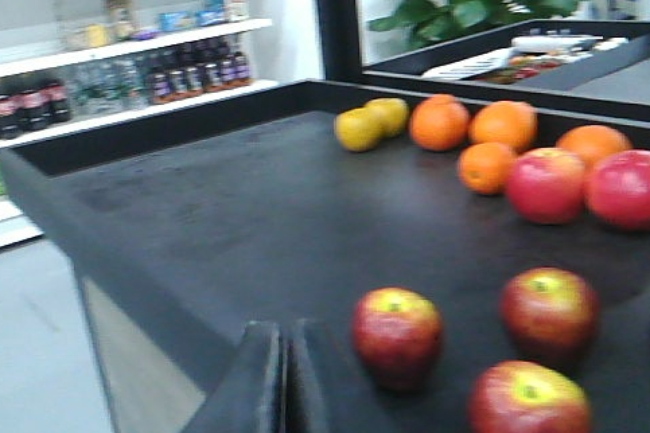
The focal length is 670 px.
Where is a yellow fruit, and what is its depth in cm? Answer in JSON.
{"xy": [392, 110], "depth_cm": 125.3}
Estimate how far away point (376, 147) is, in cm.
123.9
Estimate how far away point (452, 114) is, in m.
1.14
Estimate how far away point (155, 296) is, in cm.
67.4
